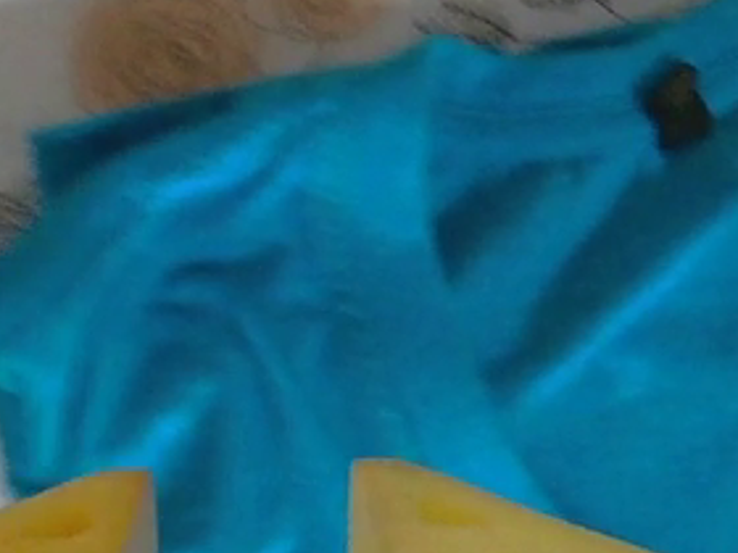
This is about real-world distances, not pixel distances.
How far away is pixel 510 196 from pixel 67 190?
8.4cm

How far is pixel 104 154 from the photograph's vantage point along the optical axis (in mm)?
166

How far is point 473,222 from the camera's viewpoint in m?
0.19

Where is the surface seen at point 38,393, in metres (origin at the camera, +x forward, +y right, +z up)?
(0.159, -0.052, -0.018)

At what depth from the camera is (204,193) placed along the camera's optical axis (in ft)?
0.53

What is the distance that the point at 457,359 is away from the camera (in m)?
0.18

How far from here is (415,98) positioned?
171mm

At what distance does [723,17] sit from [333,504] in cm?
14.3

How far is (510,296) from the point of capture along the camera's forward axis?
0.19 m

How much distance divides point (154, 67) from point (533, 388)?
0.317 ft

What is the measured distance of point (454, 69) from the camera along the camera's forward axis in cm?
19.4

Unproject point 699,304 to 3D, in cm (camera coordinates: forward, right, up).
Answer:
(20.8, 6.3, -0.4)

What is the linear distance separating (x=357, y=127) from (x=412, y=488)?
91 millimetres

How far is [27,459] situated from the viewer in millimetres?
164

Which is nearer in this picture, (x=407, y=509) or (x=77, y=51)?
(x=407, y=509)

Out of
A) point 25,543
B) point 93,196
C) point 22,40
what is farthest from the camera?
point 22,40

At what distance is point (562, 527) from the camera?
82mm

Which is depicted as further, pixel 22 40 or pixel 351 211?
pixel 22 40

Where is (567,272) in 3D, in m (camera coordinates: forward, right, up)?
(0.200, 0.037, 0.001)

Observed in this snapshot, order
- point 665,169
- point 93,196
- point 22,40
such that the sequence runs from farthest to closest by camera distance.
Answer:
point 665,169, point 22,40, point 93,196

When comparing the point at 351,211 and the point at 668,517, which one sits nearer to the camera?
the point at 351,211
